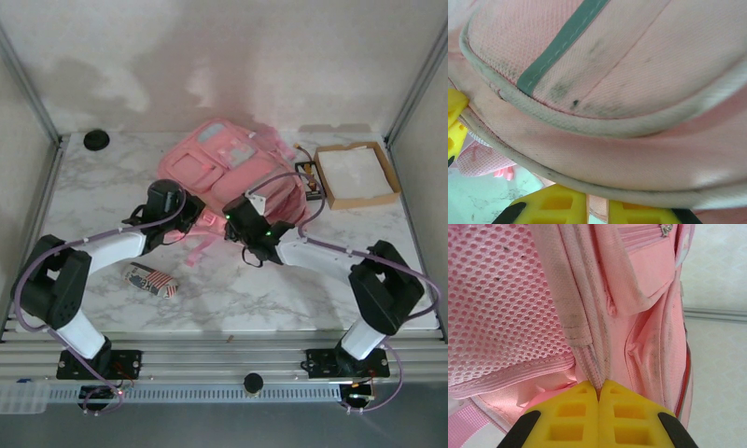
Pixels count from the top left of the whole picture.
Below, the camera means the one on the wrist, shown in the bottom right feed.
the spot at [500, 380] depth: 10.0cm
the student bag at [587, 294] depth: 7.6cm
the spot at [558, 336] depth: 10.1cm
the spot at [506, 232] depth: 7.2cm
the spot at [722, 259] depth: 45.4cm
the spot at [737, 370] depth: 60.5cm
